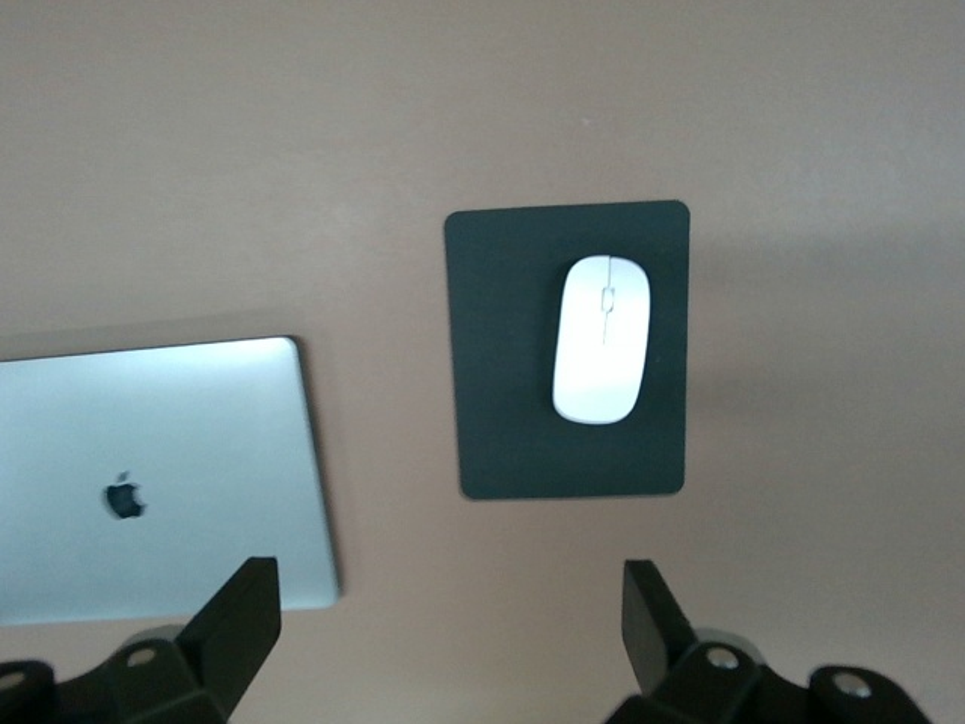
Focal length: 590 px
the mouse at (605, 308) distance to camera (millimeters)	377
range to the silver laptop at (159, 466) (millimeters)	430
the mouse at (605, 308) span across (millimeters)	57
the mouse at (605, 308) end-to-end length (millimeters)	113
